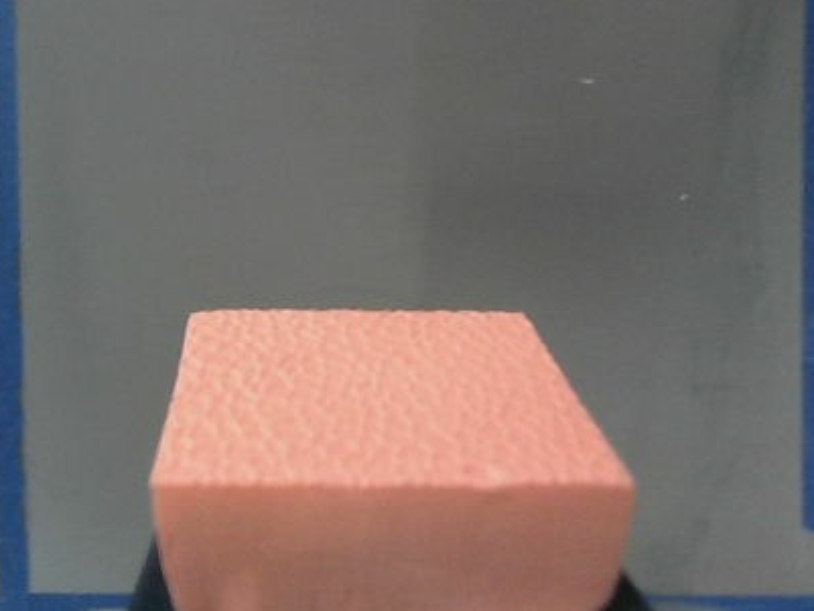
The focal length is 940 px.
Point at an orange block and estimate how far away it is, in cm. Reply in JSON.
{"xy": [390, 496], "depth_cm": 11.6}
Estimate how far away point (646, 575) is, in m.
0.28
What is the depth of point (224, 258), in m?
0.28
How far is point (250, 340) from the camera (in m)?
0.15
